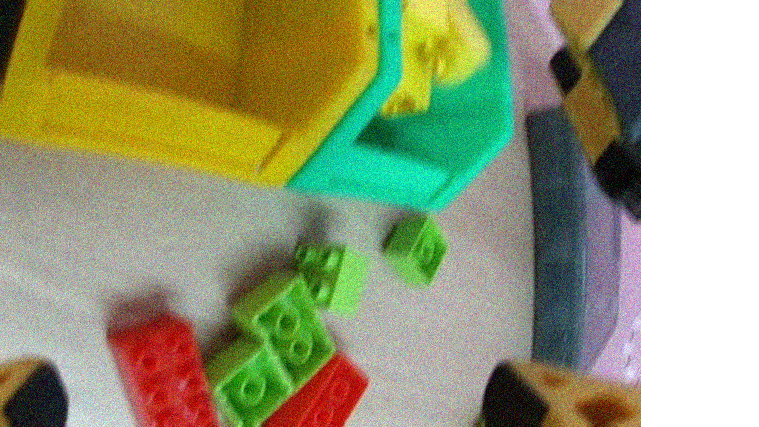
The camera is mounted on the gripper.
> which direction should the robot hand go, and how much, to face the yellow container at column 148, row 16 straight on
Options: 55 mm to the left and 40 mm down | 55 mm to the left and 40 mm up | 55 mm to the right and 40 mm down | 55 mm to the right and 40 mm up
55 mm to the left and 40 mm up
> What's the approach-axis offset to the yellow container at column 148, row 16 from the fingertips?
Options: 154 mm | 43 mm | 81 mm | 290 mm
154 mm
